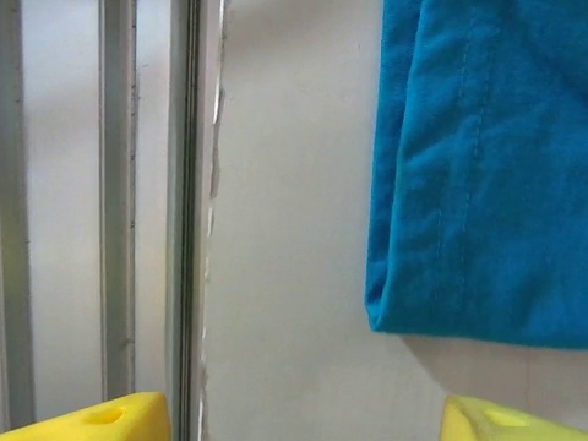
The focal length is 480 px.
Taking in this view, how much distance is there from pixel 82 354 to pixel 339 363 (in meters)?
0.073

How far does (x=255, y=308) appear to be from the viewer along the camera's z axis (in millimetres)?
132

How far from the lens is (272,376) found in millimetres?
134

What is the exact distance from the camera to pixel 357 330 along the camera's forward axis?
0.428ft

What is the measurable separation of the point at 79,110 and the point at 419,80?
8.7 cm

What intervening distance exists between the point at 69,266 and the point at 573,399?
0.144 metres

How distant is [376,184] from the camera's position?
11.8 centimetres

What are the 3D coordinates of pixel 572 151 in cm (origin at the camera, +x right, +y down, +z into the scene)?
(6.6, -1.6, 11.4)

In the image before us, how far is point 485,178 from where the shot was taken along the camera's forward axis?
11.5 centimetres

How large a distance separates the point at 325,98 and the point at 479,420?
8.2cm

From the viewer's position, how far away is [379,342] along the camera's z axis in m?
0.130

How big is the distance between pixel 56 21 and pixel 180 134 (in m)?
0.042

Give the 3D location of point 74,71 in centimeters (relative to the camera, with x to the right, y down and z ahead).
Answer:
(-5.7, -3.8, 12.6)

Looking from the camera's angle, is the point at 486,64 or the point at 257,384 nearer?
the point at 486,64

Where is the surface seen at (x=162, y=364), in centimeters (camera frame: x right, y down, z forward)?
(-3.7, 4.1, 13.5)

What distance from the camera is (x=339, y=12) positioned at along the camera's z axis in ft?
0.397

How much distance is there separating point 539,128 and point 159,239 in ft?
0.326

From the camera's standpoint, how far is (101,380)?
0.448ft

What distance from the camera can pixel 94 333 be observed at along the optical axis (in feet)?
0.443
